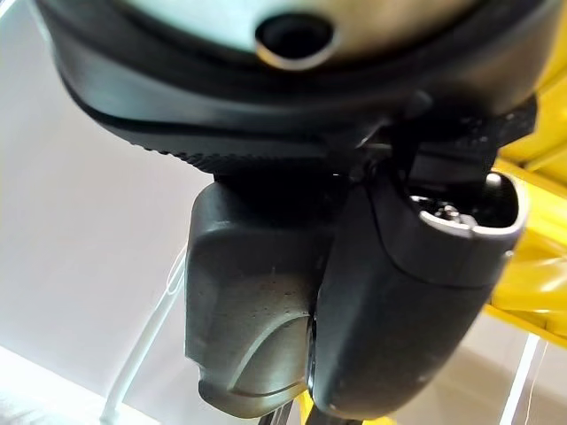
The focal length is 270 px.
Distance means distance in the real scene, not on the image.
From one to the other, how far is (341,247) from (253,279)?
3.1cm

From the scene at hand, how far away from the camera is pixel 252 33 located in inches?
1.79

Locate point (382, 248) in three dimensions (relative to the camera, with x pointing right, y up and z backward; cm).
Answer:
(2.1, -0.5, -6.3)

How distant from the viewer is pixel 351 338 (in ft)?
0.25

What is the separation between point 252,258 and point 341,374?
44 millimetres

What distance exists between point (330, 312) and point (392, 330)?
0.060ft

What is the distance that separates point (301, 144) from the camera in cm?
6.0

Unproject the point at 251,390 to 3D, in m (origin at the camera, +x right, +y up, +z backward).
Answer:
(-0.019, -0.075, -0.123)

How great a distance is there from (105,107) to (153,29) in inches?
0.85

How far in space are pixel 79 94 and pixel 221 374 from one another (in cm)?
10.7

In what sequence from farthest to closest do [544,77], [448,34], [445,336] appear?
[544,77], [445,336], [448,34]

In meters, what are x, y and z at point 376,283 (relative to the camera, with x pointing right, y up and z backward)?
(0.020, -0.014, -0.065)

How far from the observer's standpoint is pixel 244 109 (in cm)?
5.5

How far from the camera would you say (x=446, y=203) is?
0.06 m

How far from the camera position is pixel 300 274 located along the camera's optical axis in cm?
8.6

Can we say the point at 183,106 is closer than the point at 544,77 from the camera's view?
Yes

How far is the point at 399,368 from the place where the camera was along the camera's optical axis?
0.248 feet

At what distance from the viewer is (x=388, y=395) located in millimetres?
81

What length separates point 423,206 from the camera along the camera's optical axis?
6.1 cm

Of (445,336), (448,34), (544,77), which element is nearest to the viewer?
(448,34)

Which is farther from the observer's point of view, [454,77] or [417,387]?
[417,387]

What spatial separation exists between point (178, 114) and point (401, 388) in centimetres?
9.3

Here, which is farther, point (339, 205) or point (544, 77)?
point (544, 77)
